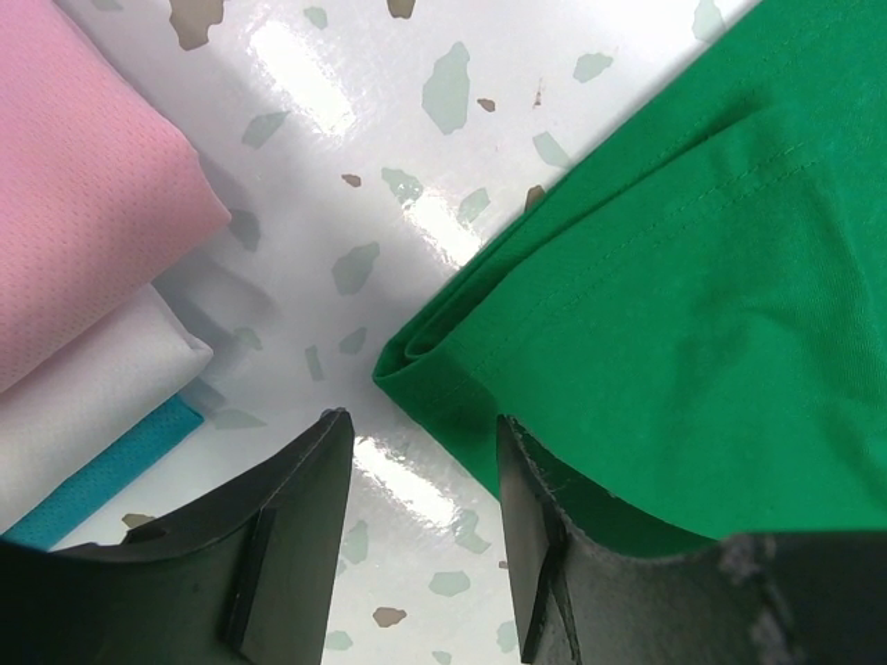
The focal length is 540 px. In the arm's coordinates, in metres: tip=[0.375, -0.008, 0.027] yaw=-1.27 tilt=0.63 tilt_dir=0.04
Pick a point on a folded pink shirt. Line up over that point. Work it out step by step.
Folded pink shirt: at (83, 208)
Going straight down, the gripper lands at: (416, 410)
Gap right in the image ≈ -0.062 m
Gap up in the image ≈ 0.058 m
Image right, in the arm's axes = (cos(yaw), sin(yaw)) = (cos(-1.27), sin(-1.27)) = (0.296, -0.955)
Image up, in the arm's axes = (-sin(yaw), cos(yaw)) = (0.955, 0.296)
Move = gap right × image right + gap up × image up = -0.062 × (0.296, -0.955) + 0.058 × (0.955, 0.296) = (0.037, 0.076) m
Target = tip + move = (0.375, -0.008) + (0.037, 0.076) = (0.412, 0.068) m
Distance to move = √(0.037² + 0.076²) = 0.085 m
Lined up already (within 0.02 m)? 0.085 ≥ 0.02, so no
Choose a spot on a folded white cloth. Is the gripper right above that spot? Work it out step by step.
Folded white cloth: at (83, 402)
Going straight down, the gripper lands at: (416, 410)
Gap right in the image ≈ -0.072 m
Gap up in the image ≈ 0.020 m
Image right, in the arm's axes = (cos(yaw), sin(yaw)) = (cos(-1.27), sin(-1.27)) = (0.296, -0.955)
Image up, in the arm's axes = (-sin(yaw), cos(yaw)) = (0.955, 0.296)
Move = gap right × image right + gap up × image up = -0.072 × (0.296, -0.955) + 0.020 × (0.955, 0.296) = (-0.002, 0.075) m
Target = tip + move = (0.375, -0.008) + (-0.002, 0.075) = (0.373, 0.067) m
Distance to move = √((-0.002)² + 0.075²) = 0.075 m
Lined up (within 0.02 m)? 0.075 ≥ 0.02, so no
